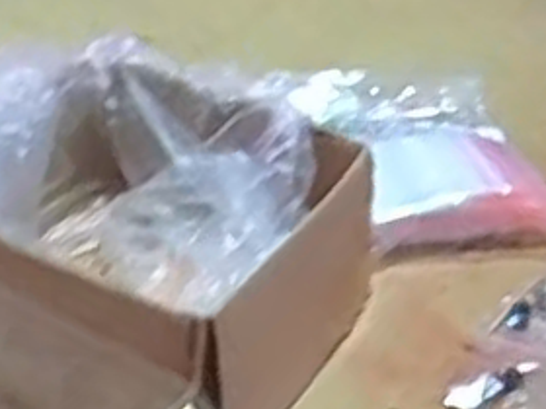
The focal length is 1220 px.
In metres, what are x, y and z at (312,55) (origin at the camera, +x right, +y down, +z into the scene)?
(0.030, -0.112, 0.915)

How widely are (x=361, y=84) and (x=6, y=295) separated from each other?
355 mm

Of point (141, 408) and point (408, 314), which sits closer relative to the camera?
point (141, 408)

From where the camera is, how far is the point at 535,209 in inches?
27.40

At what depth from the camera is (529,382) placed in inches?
23.02

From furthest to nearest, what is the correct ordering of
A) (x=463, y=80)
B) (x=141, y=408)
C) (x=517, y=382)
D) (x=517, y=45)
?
(x=517, y=45) > (x=463, y=80) > (x=517, y=382) > (x=141, y=408)

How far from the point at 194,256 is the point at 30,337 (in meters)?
0.12

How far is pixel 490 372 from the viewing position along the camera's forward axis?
0.58m

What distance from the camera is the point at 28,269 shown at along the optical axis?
50.5 cm

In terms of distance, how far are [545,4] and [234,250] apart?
1.689ft

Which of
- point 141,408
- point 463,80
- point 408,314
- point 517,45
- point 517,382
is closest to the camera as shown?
point 141,408

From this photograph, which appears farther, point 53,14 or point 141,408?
point 53,14

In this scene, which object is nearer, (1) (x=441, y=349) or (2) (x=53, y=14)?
(1) (x=441, y=349)

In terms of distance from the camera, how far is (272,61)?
36.53 inches

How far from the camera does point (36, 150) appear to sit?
594 mm

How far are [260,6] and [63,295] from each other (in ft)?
1.75

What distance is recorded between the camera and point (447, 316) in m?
0.64

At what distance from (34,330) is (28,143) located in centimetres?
11.5

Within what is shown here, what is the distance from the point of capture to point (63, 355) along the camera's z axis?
50.7cm

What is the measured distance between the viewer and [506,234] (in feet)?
2.26

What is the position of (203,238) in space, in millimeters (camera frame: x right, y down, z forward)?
(-35, 17, 615)

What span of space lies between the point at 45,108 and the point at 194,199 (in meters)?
0.09

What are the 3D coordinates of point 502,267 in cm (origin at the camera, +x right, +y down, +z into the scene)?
(12.8, 3.5, 67.4)
